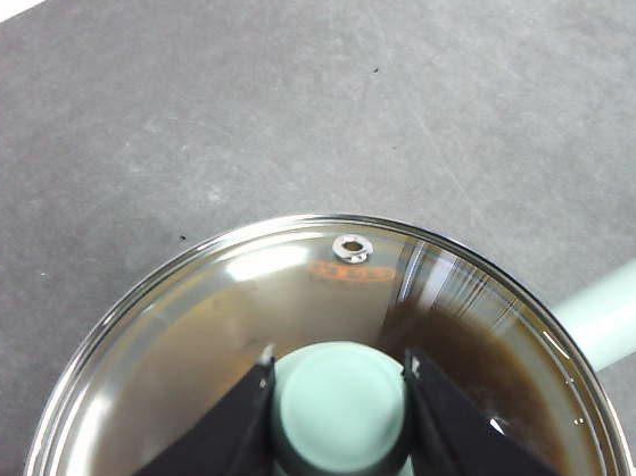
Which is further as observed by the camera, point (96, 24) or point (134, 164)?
point (96, 24)

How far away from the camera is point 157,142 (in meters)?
0.397

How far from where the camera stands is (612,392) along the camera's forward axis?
0.296m

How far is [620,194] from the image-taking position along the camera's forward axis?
377 millimetres

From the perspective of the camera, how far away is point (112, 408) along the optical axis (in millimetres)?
148

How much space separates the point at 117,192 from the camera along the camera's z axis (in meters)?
0.369

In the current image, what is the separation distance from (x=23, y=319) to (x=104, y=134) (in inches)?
6.01

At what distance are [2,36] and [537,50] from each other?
474 millimetres

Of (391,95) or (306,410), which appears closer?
(306,410)

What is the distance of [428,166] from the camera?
391 millimetres

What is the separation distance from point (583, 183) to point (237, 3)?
349 mm

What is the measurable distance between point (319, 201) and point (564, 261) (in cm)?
17.4

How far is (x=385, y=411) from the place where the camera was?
0.339ft

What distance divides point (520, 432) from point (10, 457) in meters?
0.257

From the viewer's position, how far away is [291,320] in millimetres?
165

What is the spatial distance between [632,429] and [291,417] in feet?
0.879

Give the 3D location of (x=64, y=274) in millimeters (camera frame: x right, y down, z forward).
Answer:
(-159, 23, 332)

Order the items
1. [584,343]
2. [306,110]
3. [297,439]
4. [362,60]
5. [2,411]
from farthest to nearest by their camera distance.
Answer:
[362,60] > [306,110] > [2,411] > [584,343] > [297,439]

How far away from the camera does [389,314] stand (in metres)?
0.168

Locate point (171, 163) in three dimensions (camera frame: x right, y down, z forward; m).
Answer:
(-0.107, -0.055, 0.386)

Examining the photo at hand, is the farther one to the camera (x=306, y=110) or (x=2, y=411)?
(x=306, y=110)

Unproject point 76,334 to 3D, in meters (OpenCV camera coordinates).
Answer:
(-0.141, 0.057, 0.310)

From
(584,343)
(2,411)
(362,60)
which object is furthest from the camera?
(362,60)
